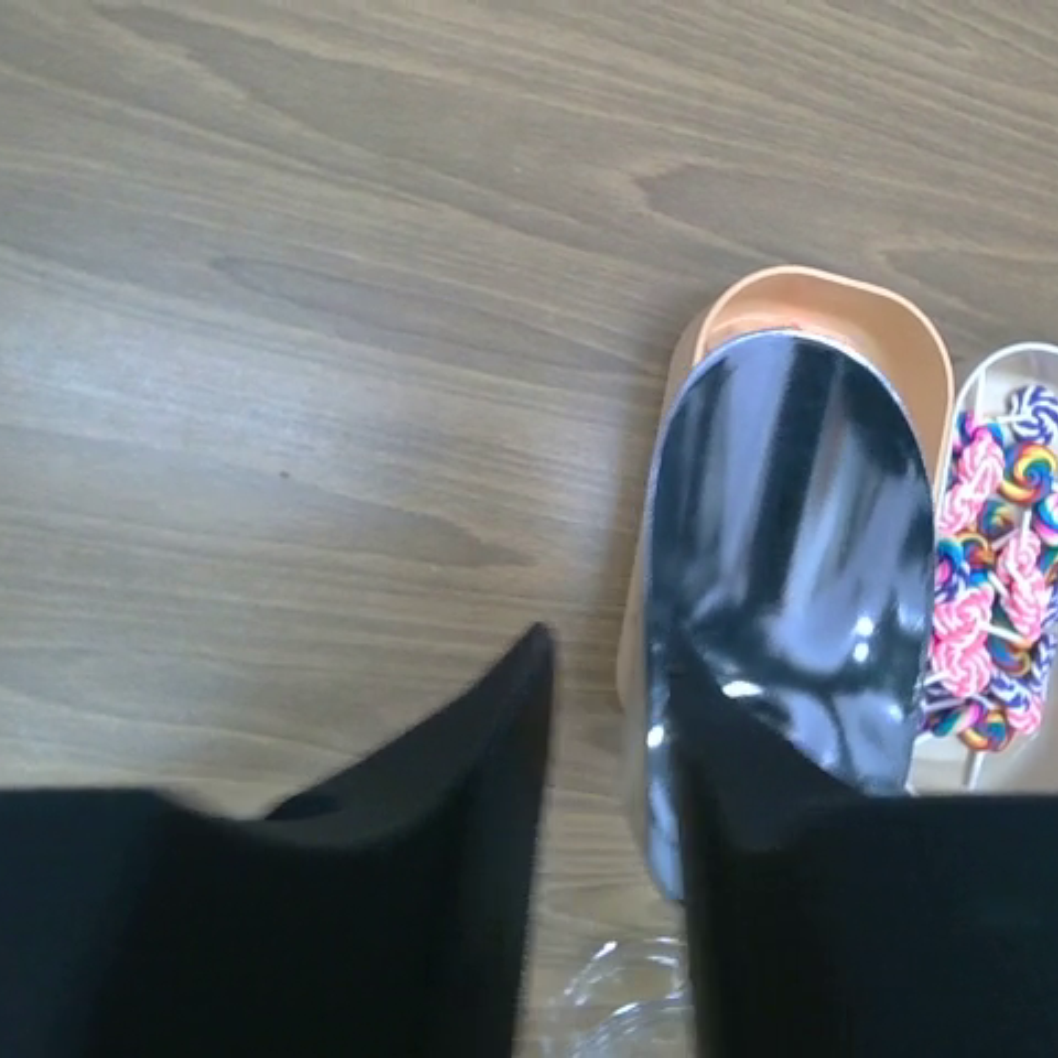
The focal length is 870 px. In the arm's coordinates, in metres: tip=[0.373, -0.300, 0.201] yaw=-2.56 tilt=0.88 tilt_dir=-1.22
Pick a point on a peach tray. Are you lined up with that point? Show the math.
Peach tray: pixel (812, 303)
Where the gripper would land if lowered straight down: (496, 576)
Error right in the picture ≈ 0.119 m
Error up in the picture ≈ 0.103 m
Picture right, in the arm's axes = (cos(yaw), sin(yaw)) = (cos(-2.56), sin(-2.56)) = (-0.836, -0.549)
Picture up, in the arm's axes = (-sin(yaw), cos(yaw)) = (0.549, -0.836)
Move = error right × picture right + error up × picture up = 0.119 × (-0.836, -0.549) + 0.103 × (0.549, -0.836) = (-0.043, -0.151) m
New position = tip + move = (0.373, -0.300) + (-0.043, -0.151) = (0.330, -0.451) m
Length of the move = √((-0.043)² + (-0.151)²) = 0.157 m
Lined up (within 0.02 m)? 0.157 ≥ 0.02, so no
